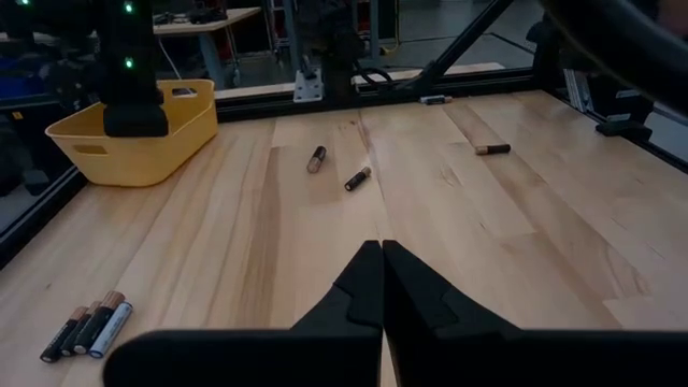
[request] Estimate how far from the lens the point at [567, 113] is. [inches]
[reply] Approximately 20.8 inches.
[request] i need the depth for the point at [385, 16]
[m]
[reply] Approximately 3.571 meters.
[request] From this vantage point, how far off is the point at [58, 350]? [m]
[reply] Approximately 0.253 meters.
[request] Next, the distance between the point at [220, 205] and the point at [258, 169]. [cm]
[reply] Approximately 8.2 centimeters.
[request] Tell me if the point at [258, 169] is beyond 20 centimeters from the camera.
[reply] Yes.
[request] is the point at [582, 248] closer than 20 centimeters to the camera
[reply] No.
